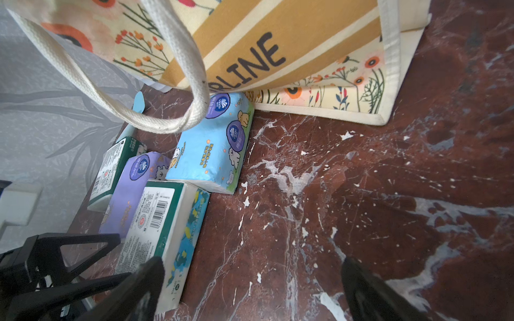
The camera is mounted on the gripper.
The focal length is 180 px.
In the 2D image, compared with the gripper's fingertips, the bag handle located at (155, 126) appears higher.
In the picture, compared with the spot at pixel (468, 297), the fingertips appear higher.
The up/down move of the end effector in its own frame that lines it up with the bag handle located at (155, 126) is 37 mm up.
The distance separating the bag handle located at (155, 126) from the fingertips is 151 mm.
